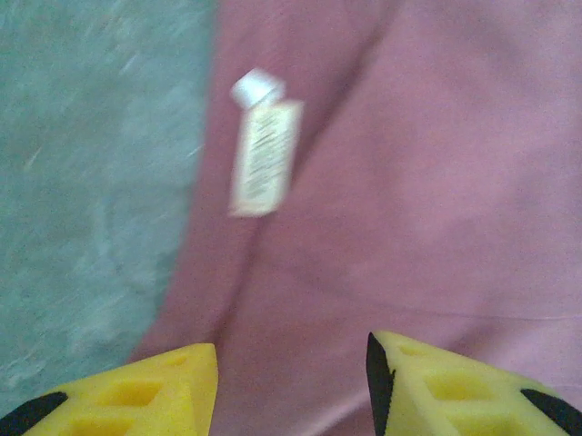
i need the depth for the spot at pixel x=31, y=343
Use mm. 122 mm
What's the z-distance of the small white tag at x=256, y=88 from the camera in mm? 128 mm
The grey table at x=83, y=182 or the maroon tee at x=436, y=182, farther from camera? the maroon tee
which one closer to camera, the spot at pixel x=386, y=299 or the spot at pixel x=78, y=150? the spot at pixel x=78, y=150
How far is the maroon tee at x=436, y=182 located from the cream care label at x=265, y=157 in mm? 69 mm
